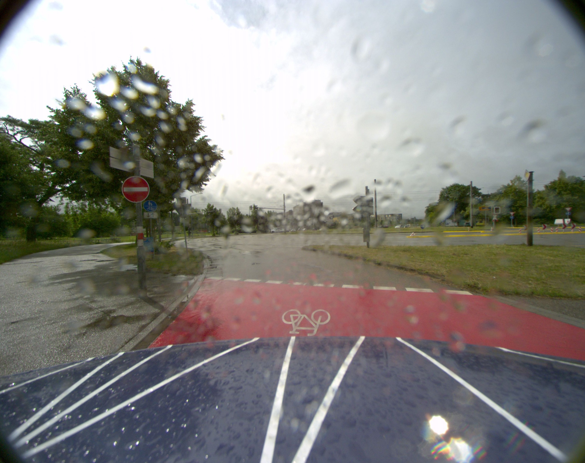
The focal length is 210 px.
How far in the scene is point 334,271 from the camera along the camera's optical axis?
735cm

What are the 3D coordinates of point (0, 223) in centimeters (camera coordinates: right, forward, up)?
(-2093, 1465, 74)

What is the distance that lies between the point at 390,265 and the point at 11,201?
27.0 m

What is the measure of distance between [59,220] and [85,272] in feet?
230

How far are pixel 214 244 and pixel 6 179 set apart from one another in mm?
15496

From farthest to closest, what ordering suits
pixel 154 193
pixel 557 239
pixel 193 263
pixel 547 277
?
pixel 557 239 → pixel 193 263 → pixel 547 277 → pixel 154 193

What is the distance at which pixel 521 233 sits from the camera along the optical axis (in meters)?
19.1

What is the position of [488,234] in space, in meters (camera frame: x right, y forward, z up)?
(18.07, 19.09, -0.08)

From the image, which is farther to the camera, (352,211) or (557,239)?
(557,239)

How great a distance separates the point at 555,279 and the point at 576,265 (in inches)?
101

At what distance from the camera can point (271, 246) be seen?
57.6 ft

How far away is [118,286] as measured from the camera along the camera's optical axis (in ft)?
20.7

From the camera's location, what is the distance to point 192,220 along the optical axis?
59873 mm

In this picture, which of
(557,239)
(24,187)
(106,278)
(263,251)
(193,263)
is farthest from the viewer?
(557,239)

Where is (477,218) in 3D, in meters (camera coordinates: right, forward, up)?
(67.71, 75.69, 5.78)

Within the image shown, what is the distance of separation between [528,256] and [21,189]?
30925 millimetres

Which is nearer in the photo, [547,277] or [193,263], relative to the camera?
[547,277]

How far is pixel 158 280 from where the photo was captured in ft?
22.7

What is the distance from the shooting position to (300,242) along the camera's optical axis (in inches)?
753

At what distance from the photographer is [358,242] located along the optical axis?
1780 centimetres

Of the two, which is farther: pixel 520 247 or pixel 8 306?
pixel 520 247

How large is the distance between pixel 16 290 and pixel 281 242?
16.4 metres

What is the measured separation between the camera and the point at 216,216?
56.6 metres
